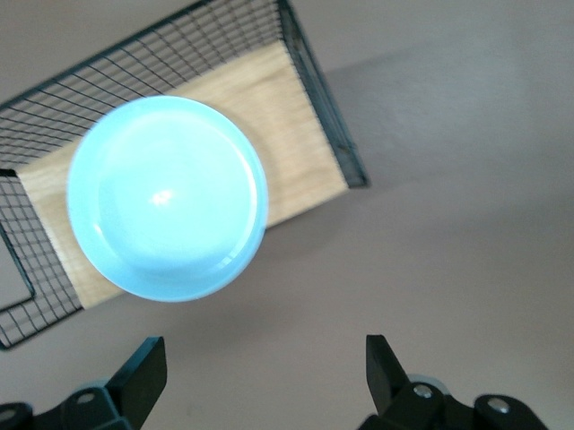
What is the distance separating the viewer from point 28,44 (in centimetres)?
48.8

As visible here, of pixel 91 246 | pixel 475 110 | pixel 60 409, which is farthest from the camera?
pixel 475 110

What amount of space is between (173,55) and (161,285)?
0.33 metres

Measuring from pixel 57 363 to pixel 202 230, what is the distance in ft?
1.33

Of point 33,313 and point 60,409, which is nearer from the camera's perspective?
point 60,409

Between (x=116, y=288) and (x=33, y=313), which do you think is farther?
(x=33, y=313)

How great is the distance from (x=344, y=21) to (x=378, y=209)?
0.840 ft

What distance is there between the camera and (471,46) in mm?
451

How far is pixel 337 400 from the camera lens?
50.7 centimetres

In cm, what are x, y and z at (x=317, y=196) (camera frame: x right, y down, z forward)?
(2.7, -1.8, 32.3)

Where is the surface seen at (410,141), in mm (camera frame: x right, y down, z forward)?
(163, -101, 467)

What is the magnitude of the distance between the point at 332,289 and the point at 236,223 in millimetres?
226

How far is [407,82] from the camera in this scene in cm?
46.1

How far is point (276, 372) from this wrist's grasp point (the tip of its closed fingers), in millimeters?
385

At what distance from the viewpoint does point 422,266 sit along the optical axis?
1.579ft

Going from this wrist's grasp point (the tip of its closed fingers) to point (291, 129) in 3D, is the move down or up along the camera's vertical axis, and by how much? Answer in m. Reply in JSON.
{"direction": "up", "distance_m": 0.140}

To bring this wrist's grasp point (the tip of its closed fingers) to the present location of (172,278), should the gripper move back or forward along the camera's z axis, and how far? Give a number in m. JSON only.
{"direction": "forward", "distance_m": 0.162}

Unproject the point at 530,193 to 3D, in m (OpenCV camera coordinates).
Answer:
(0.325, -0.030, 0.463)

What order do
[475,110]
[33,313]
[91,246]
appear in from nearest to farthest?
[91,246], [475,110], [33,313]

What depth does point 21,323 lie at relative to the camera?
0.50m

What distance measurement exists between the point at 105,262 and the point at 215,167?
0.452 ft

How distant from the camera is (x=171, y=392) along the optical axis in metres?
0.52

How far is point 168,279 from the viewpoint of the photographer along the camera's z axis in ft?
1.07

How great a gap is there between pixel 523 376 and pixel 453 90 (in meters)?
0.41

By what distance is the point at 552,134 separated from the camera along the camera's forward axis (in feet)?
1.49

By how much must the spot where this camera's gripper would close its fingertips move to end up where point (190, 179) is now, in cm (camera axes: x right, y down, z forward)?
(-8.2, -9.4, 16.1)

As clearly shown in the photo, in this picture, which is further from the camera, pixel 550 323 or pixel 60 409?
pixel 550 323
